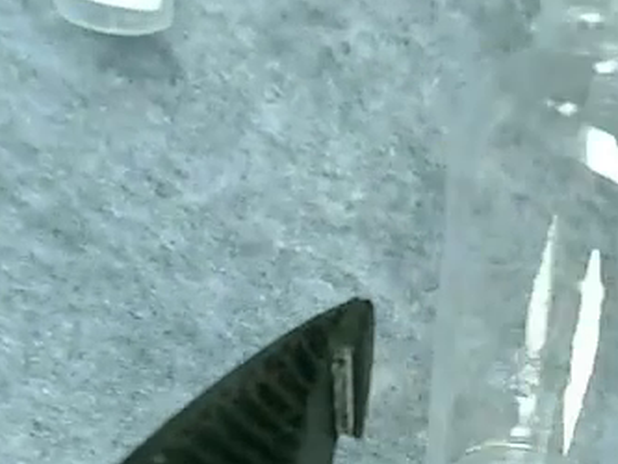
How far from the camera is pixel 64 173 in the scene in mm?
165

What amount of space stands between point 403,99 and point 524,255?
1.50 inches

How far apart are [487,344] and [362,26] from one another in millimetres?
70

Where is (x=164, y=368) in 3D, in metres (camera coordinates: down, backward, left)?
(0.028, -0.186, 0.030)

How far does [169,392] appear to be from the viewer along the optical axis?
0.189m

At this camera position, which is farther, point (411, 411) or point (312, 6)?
point (411, 411)

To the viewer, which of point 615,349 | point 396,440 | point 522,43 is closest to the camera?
point 522,43

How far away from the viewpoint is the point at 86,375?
19.1 centimetres

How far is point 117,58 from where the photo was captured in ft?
0.496

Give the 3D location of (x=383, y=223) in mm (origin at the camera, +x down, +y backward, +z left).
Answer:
(-2, -159, -14)

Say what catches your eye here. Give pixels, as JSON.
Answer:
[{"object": "clear bottle", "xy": [566, 284]}]

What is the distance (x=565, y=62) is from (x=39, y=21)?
9.0 centimetres

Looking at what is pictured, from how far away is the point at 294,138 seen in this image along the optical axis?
15.3cm

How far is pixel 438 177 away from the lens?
152mm

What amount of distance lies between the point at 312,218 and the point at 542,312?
4.9cm

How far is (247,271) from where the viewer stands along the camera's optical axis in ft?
0.556

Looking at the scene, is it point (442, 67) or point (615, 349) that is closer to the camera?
point (442, 67)

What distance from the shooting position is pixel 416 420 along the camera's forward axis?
0.182 m
